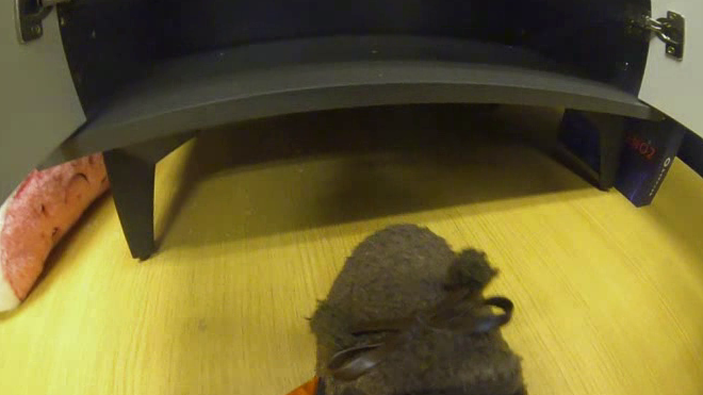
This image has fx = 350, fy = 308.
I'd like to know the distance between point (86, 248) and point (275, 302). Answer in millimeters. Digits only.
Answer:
181
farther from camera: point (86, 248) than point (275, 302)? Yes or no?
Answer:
yes
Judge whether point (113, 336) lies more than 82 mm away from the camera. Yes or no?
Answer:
yes
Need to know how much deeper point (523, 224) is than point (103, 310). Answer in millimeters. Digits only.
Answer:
71
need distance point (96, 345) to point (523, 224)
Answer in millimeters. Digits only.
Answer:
316
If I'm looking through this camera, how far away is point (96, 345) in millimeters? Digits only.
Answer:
146
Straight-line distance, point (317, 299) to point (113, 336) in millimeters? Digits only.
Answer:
133
